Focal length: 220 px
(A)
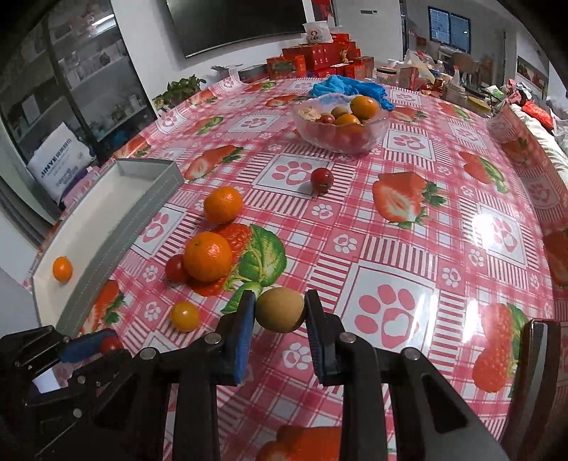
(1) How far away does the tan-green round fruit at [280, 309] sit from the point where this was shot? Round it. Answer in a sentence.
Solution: Measured from the camera, the tan-green round fruit at [280, 309] is 0.11 metres away.
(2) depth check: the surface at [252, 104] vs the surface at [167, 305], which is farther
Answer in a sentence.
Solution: Between the surface at [252, 104] and the surface at [167, 305], the object deeper in the scene is the surface at [252, 104].
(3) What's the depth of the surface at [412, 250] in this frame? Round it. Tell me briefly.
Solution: The camera depth at the surface at [412, 250] is 0.16 metres.
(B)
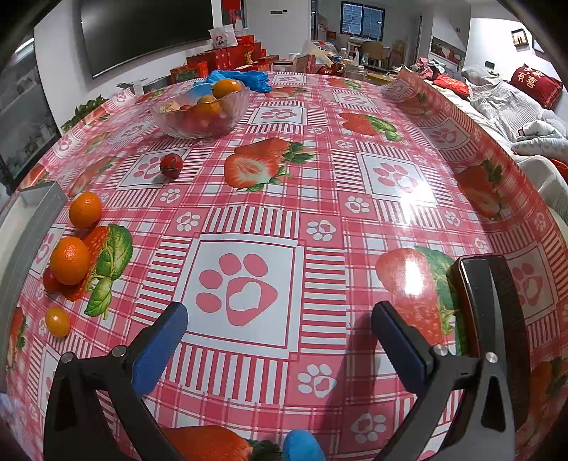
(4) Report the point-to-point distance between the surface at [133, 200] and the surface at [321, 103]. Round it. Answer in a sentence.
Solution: Going straight from the surface at [133, 200] to the surface at [321, 103] covers 0.30 metres.
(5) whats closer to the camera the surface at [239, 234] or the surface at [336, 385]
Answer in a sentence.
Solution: The surface at [239, 234] and the surface at [336, 385] differ in depth, and the closer of them is the surface at [336, 385].
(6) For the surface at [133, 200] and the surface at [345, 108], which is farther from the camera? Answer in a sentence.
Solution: Comparing the surface at [345, 108] and the surface at [133, 200], the more distant object is the surface at [345, 108].
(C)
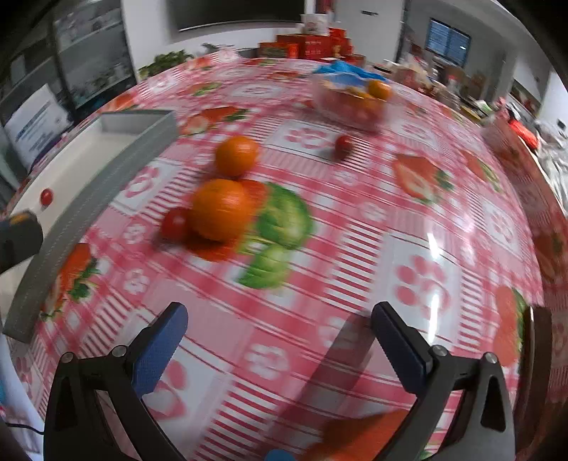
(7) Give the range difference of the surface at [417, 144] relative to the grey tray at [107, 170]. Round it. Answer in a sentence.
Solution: Along the depth axis, the surface at [417, 144] lies beyond the grey tray at [107, 170] by 0.08 metres.
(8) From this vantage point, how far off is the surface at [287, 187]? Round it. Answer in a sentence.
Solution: The picture puts the surface at [287, 187] at a depth of 0.17 metres.
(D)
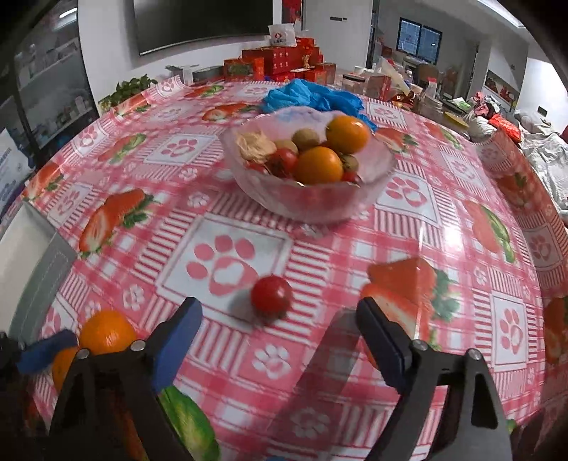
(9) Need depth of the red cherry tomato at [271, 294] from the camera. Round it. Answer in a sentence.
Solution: The picture puts the red cherry tomato at [271, 294] at a depth of 0.11 metres.
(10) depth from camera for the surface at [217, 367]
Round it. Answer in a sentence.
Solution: The z-distance from the camera to the surface at [217, 367] is 0.10 metres.
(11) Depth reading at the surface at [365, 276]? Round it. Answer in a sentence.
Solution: The distance between the lens and the surface at [365, 276] is 0.13 metres.
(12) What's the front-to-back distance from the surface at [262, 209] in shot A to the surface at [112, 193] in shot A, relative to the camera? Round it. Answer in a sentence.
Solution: The depth offset of the surface at [112, 193] in shot A relative to the surface at [262, 209] in shot A is 0.10 metres.
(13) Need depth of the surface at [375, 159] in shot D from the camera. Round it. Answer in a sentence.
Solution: The surface at [375, 159] in shot D sits 0.15 metres from the camera.
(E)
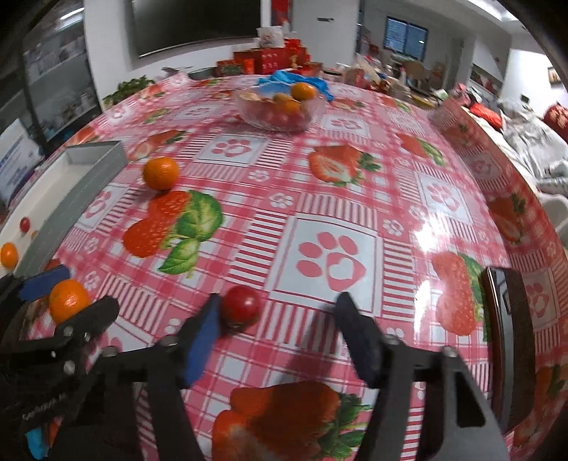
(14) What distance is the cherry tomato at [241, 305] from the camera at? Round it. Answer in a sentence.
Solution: The z-distance from the camera to the cherry tomato at [241, 305] is 0.11 metres.
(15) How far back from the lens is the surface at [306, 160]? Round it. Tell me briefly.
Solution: The depth of the surface at [306, 160] is 0.22 metres.
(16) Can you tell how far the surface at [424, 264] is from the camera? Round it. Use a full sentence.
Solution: The distance between the camera and the surface at [424, 264] comes out to 0.14 metres.
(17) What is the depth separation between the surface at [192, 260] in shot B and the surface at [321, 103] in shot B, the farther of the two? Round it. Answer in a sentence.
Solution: Seen from the camera, the surface at [321, 103] in shot B lies further off than the surface at [192, 260] in shot B by about 0.16 metres.
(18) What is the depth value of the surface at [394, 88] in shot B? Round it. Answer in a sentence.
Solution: Along the camera's viewing axis, the surface at [394, 88] in shot B is 0.37 metres out.
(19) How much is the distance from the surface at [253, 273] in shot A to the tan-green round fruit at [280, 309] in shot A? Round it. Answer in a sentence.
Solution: The surface at [253, 273] in shot A and the tan-green round fruit at [280, 309] in shot A are 0.07 metres apart.
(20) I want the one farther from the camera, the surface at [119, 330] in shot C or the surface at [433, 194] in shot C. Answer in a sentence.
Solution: Between the surface at [119, 330] in shot C and the surface at [433, 194] in shot C, the one lying at greater depth is the surface at [433, 194] in shot C.
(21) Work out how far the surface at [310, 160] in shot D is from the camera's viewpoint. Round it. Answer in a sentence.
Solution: The surface at [310, 160] in shot D sits 0.15 metres from the camera.
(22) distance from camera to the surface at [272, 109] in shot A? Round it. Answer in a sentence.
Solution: From the lens, the surface at [272, 109] in shot A is about 0.37 metres away.
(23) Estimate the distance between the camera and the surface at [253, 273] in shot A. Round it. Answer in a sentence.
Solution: From where the picture was taken, the surface at [253, 273] in shot A is about 0.17 metres away.
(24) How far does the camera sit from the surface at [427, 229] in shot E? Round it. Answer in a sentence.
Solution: The z-distance from the camera to the surface at [427, 229] in shot E is 0.17 metres.
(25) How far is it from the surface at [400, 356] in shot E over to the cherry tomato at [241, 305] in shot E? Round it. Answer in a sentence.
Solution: Measured point to point, the surface at [400, 356] in shot E and the cherry tomato at [241, 305] in shot E are 0.08 metres apart.
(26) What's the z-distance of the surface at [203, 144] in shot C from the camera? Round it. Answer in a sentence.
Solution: The distance between the lens and the surface at [203, 144] in shot C is 0.20 metres.
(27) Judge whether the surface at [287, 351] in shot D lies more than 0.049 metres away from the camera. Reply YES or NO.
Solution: YES.
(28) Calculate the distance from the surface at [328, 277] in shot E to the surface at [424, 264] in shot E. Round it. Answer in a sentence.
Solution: The surface at [328, 277] in shot E and the surface at [424, 264] in shot E are 0.08 metres apart.
